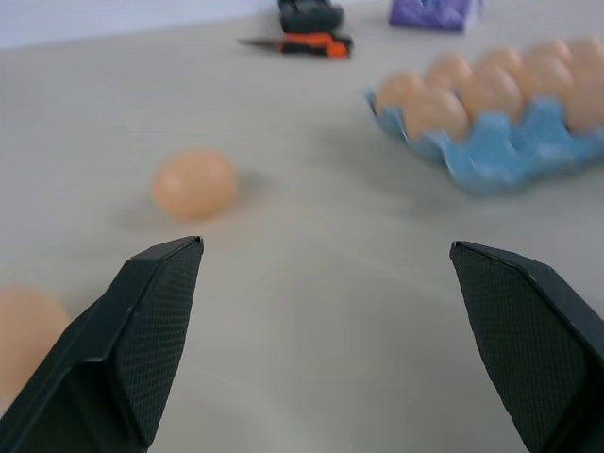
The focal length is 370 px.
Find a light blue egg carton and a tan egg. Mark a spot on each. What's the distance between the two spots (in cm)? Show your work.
Light blue egg carton: at (504, 155), depth ≈ 22.2 cm
Tan egg: at (432, 110), depth ≈ 23.7 cm
Offset across the image ≈ 4.9 cm
Depth offset = 23.7 − 22.2 = 1.5 cm
Total distance = √(offset across the image² + depth offset²) = √(4.9² + 1.5²) = 5.1 cm
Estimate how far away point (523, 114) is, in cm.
24.1
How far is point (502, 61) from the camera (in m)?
0.275
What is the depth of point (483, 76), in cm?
25.0
